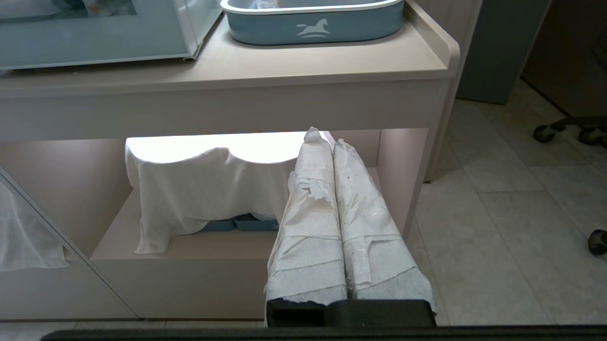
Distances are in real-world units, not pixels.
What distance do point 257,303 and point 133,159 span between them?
56.3cm

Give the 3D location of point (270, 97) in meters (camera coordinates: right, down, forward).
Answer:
(-0.053, -0.116, 0.483)

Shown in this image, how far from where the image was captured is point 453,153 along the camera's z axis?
1638 mm

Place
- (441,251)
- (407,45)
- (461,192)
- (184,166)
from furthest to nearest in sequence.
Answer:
(461,192)
(441,251)
(184,166)
(407,45)

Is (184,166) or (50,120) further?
(184,166)

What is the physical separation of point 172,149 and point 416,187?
1.877 feet

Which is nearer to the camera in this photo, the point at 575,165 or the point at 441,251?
the point at 441,251

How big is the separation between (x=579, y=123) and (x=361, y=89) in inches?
61.99

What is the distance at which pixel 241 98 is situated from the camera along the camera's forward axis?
48.6 centimetres

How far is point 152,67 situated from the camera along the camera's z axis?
507 mm

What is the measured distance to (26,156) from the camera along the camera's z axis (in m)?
0.662

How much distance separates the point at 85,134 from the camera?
21.35 inches

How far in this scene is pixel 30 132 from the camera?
542 mm

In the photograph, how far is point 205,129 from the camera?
52.9cm

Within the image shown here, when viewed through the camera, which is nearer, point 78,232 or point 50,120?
point 50,120

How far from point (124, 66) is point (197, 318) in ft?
2.886

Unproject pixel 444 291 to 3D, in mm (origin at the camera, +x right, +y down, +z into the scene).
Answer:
(509, 440, 1114)

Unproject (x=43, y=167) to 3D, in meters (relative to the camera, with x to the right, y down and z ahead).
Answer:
(-0.597, -0.008, 0.701)

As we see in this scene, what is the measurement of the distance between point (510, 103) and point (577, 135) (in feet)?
1.289

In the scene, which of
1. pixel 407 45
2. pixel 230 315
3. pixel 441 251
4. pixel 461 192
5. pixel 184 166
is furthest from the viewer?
pixel 461 192

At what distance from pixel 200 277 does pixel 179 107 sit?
55.6 cm

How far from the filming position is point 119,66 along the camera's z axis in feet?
1.690

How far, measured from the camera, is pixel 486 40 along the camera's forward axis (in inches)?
68.65
